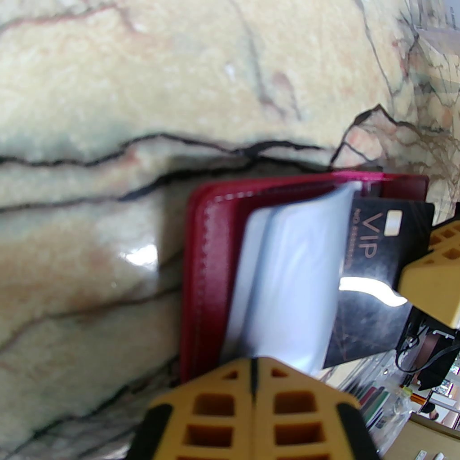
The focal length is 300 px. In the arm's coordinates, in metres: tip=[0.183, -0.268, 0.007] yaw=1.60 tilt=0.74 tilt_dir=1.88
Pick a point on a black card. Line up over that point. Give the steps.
Black card: at (378, 278)
Where the gripper would land: (231, 355)
Offset right in the image ≈ 0.070 m
Offset up in the image ≈ 0.011 m
Image right, in the arm's axes = (cos(yaw), sin(yaw)) = (cos(1.60), sin(1.60)) = (-0.029, 1.000)
Image up, in the arm's axes = (-sin(yaw), cos(yaw)) = (-1.000, -0.029)
Move = offset right × image right + offset up × image up = 0.070 × (-0.029, 1.000) + 0.011 × (-1.000, -0.029) = (-0.013, 0.070) m
Target = tip + move = (0.183, -0.268) + (-0.013, 0.070) = (0.170, -0.198) m
Length of the move = √((-0.013)² + 0.070²) = 0.071 m
Lined up to begin with (within 0.02 m)? 0.071 ≥ 0.02, so no
